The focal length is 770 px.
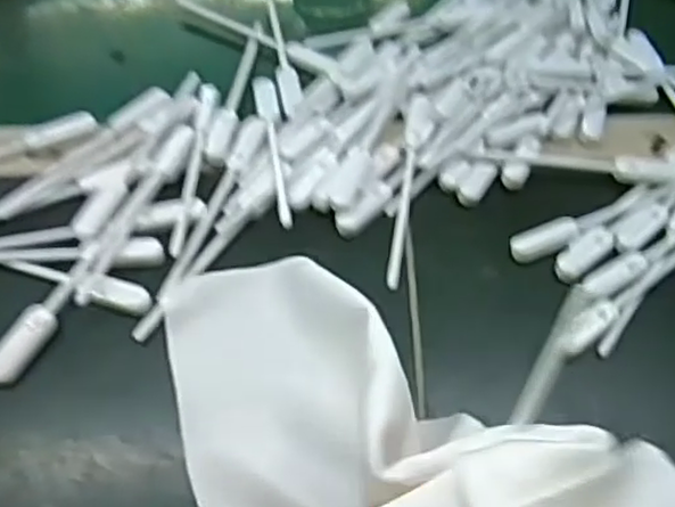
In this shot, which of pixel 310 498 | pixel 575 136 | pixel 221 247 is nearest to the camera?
pixel 310 498

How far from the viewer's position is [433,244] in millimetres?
474

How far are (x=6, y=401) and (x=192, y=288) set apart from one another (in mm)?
112

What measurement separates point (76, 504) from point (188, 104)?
0.261 meters

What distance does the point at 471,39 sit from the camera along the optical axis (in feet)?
1.771

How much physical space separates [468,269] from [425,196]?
0.061m

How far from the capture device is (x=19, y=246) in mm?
474

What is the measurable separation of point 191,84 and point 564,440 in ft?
1.191

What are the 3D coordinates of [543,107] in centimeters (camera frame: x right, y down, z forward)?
(14.5, -10.2, 52.3)

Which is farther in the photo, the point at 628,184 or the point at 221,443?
the point at 628,184

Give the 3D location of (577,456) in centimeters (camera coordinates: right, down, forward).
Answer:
(8.7, 7.3, 27.2)

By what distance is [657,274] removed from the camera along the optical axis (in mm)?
450

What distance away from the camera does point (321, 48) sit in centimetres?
55.9

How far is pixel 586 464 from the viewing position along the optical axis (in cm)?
27.0

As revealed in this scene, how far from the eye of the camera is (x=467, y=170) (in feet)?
1.604

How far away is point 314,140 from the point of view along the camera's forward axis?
1.657 feet

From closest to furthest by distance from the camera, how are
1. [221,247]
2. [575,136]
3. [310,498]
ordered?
1. [310,498]
2. [221,247]
3. [575,136]

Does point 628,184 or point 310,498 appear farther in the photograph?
point 628,184

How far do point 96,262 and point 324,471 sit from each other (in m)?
0.178

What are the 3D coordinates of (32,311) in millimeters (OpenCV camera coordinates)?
(-162, 31, 435)

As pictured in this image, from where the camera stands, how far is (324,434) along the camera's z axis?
0.399 m

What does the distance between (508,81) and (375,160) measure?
4.59 inches
